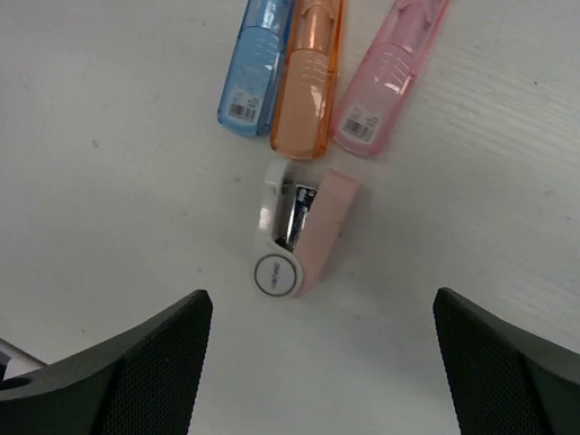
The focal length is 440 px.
Operator: In a mirror-image copy of the picture, is the blue marker at <247, 105> farther right than the pink marker at <372, 103>?
Robot: Yes
Operator: Suppose a light puff of air blows the blue marker at <247, 105> slightly toward the camera's left. Do the blue marker at <247, 105> and the pink marker at <372, 103> end up further apart or closer together?
Robot: Further apart
